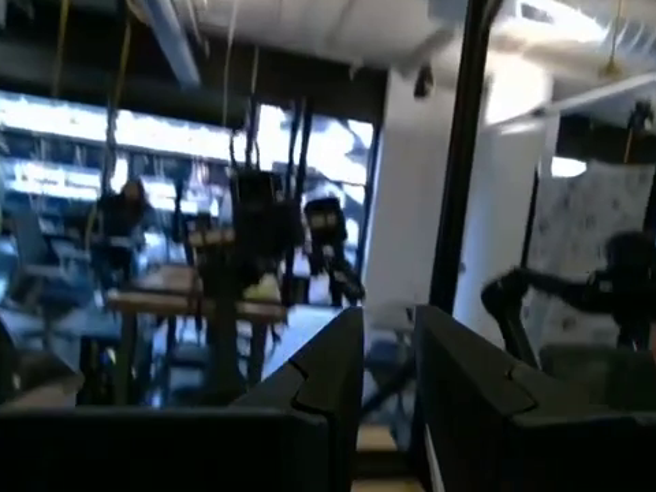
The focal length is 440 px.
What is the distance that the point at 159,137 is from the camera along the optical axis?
422.5 centimetres

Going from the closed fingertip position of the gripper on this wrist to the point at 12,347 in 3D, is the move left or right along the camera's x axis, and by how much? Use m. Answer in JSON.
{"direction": "left", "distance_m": 0.355}

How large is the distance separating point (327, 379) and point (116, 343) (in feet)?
9.17

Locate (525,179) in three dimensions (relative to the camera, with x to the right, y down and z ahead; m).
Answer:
(1.659, -0.557, 3.629)

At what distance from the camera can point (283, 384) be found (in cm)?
6.8

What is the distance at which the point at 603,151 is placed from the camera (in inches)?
157.89

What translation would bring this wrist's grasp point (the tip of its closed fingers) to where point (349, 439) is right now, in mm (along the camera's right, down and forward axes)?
(-13, 11, -38)

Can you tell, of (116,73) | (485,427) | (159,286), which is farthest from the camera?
(116,73)

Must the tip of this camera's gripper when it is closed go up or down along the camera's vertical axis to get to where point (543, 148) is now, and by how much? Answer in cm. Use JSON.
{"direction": "up", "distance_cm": 85.0}

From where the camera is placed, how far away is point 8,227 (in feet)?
12.94

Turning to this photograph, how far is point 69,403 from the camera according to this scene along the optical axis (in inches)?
20.60

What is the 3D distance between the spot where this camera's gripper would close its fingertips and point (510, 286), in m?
0.58

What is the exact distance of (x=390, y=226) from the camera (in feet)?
14.12

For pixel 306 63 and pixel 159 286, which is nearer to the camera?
pixel 159 286

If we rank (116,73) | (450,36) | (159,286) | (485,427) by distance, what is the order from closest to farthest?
(485,427) < (159,286) < (450,36) < (116,73)

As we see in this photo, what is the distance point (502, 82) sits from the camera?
393.8 cm

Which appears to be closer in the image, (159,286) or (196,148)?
(159,286)

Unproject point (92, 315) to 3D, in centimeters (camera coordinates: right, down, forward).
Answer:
(-162.1, 47.7, 312.2)

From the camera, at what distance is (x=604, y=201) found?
2.27 metres

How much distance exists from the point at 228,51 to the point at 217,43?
0.12 meters

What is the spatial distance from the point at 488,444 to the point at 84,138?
4773 millimetres

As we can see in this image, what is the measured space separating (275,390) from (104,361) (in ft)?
9.38

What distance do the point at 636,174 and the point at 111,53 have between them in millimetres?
4323

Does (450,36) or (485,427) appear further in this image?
(450,36)

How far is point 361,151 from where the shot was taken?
14.807 feet

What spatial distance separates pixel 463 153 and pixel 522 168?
3269mm

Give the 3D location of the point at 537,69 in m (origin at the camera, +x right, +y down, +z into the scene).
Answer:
(1.924, -1.622, 3.950)
